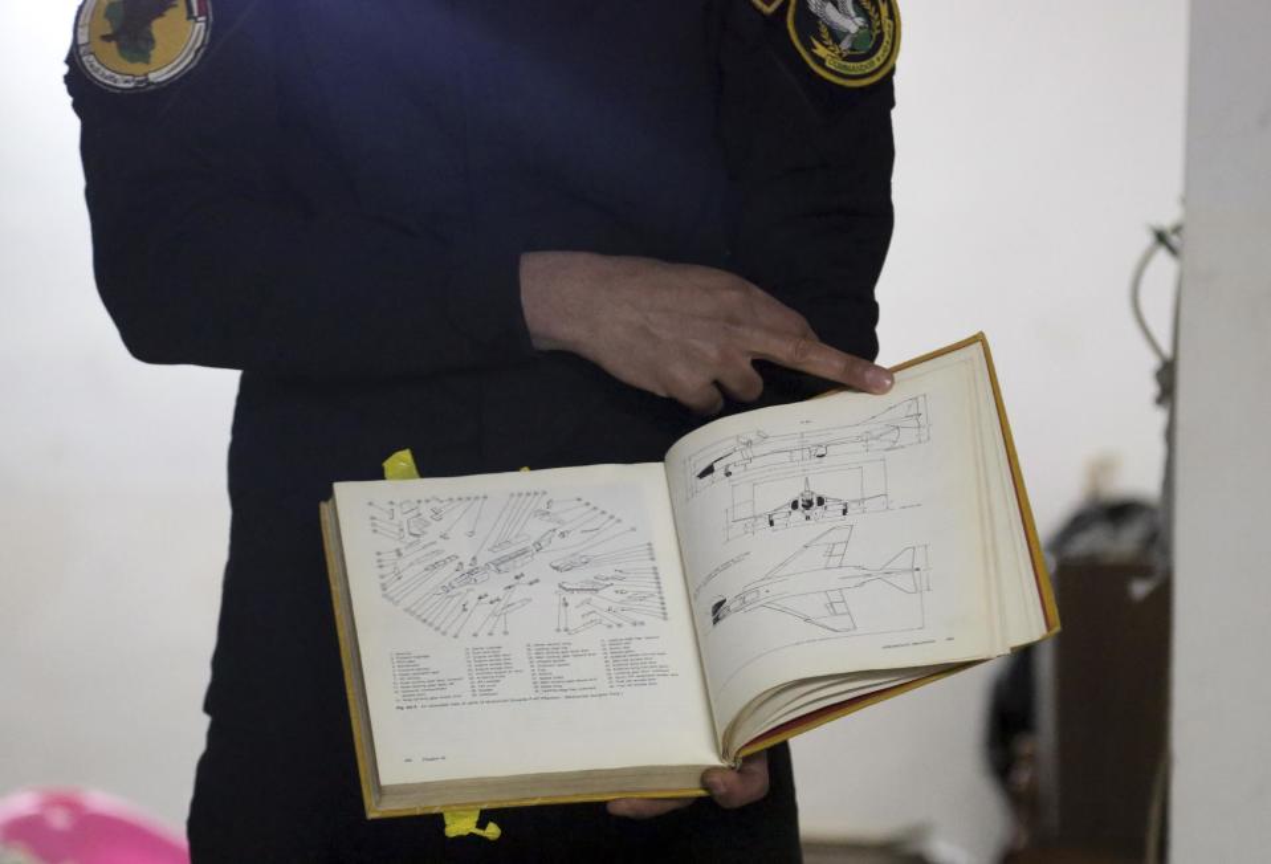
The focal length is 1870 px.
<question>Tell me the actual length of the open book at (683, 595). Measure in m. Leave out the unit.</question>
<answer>0.350</answer>
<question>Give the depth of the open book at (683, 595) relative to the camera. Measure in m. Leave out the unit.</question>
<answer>0.947</answer>
